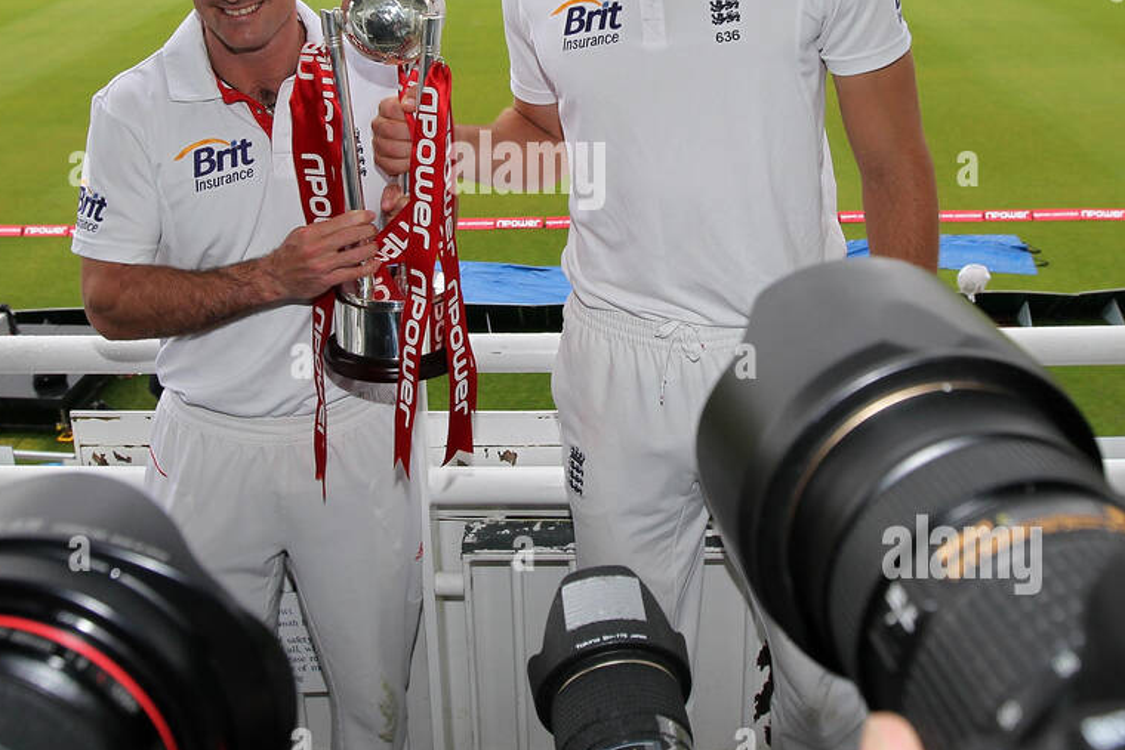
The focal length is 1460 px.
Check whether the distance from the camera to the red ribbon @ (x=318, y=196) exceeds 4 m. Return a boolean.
False
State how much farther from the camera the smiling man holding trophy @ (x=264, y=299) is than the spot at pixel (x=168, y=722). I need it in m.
1.04
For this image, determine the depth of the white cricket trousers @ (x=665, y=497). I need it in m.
1.87
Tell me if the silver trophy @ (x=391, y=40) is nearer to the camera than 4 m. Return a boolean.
True
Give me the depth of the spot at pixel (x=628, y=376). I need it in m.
1.87
